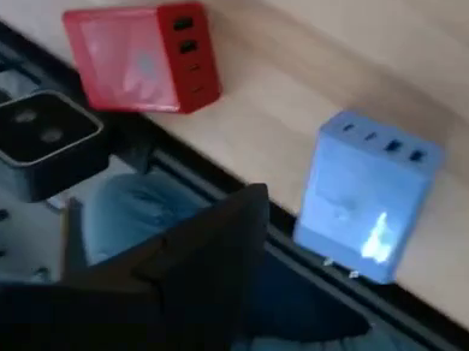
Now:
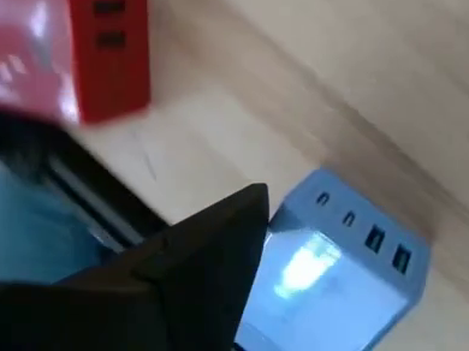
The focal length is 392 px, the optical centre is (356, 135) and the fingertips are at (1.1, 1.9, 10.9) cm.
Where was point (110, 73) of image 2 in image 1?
[192, 73]
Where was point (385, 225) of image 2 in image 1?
[403, 138]
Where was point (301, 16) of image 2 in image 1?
[326, 3]
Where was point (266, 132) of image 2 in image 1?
[312, 96]
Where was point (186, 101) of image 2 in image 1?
[249, 84]
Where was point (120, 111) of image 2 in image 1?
[204, 102]
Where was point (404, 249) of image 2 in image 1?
[420, 152]
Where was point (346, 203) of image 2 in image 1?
[369, 128]
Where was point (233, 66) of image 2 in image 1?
[280, 50]
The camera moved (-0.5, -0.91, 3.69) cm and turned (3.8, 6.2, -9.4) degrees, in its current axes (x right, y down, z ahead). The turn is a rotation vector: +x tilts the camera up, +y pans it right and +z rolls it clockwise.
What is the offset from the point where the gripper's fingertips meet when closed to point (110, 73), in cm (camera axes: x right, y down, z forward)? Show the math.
Same point in image 1: (192, 73)
Lens distortion: small
With the camera's turn undone = (192, 73) rotated by (-3.8, -6.2, 9.4) degrees = (153, 66)
Disparity in x = 153 - 110 = 43 px
Pixels from centre = 153 - 356 = -203 px
Depth = (focal length * move right - pixels from centre * move ahead) / disparity = (392 * (-0.5) - (-203) * 3.69) / 43 = (-196 - (-749.07)) / 43 = 553.07 / 43 = 12.9 cm
Right of the camera = (x - centre x) * depth / focal length = (110 - 356) * 12.9 / 392 = -8.1 cm
Down from the camera = (y - centre y) * depth / focal length = (73 - 135) * 12.9 / 392 = -2.0 cm
Offset = (right, down, depth) - fingertips = (-8.1, -2.0, 12.9) - (1.1, 1.9, 10.9) = (-9.2, -3.9, 2.0) cm
Would closing now pinch that exact spot? no
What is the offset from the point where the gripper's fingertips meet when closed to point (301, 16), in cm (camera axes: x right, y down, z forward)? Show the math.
Same point in image 1: (326, 3)
Lens distortion: small
With the camera's turn undone = (326, 3) rotated by (-3.8, -6.2, 9.4) degrees = (304, 23)
Disparity in y = 23 - 16 = 7 px, too small to triangulate
Depth by eye ~ 11.5 cm
Right of the camera = (x - centre x) * depth / focal length = (301 - 356) * 11.5 / 392 = -1.6 cm
Down from the camera = (y - centre y) * depth / focal length = (16 - 135) * 11.5 / 392 = -3.5 cm
Offset = (right, down, depth) - fingertips = (-1.6, -3.5, 11.5) - (1.1, 1.9, 10.9) = (-2.7, -5.4, 0.6) cm
Would closing now pinch that exact spot? no
